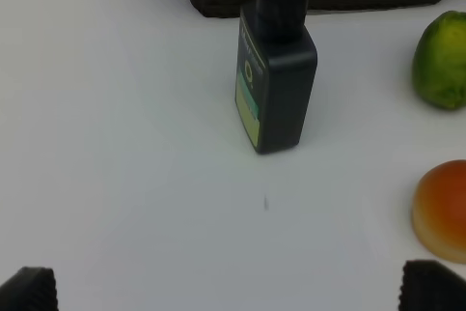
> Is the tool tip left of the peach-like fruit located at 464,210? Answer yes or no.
Yes
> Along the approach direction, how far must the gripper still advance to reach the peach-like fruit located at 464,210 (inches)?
Close to 8.1 inches.
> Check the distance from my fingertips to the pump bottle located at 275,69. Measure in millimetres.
Around 242 millimetres to the pump bottle located at 275,69.
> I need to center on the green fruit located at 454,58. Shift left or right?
The green fruit located at 454,58? right.
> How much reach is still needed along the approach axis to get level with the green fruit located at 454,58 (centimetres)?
Around 31.2 centimetres forward.
